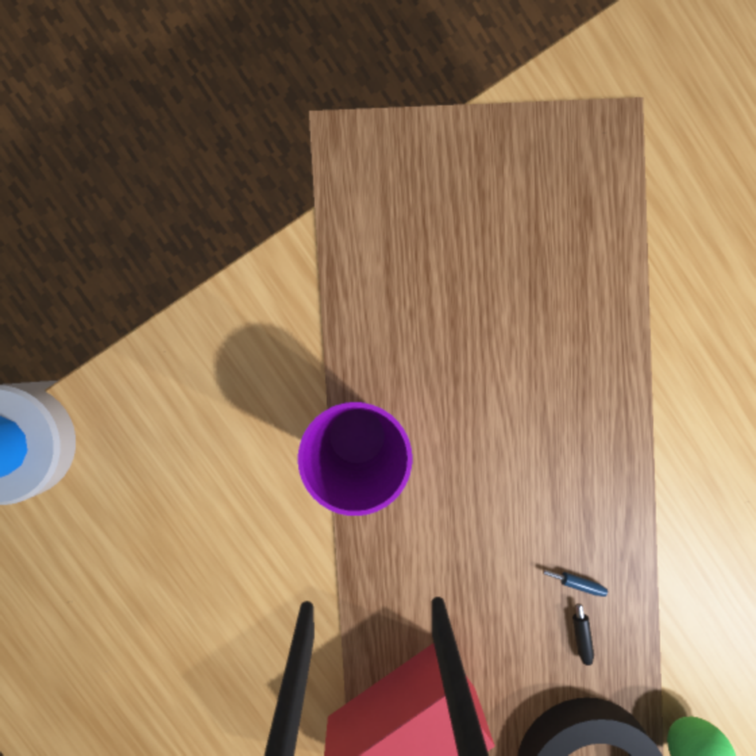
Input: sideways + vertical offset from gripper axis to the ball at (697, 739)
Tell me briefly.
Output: Translate 252 mm to the right and 243 mm down.
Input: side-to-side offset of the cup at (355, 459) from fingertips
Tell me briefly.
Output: Roughly 10 mm to the left for the cup at (355, 459).
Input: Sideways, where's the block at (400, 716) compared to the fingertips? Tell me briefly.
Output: Estimate: 22 mm to the right.
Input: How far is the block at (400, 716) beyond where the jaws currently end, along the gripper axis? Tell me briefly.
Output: Close to 202 mm.
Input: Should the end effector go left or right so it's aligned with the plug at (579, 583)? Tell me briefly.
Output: Right.
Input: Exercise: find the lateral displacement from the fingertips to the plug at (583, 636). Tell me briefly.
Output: 171 mm to the right, more or less.
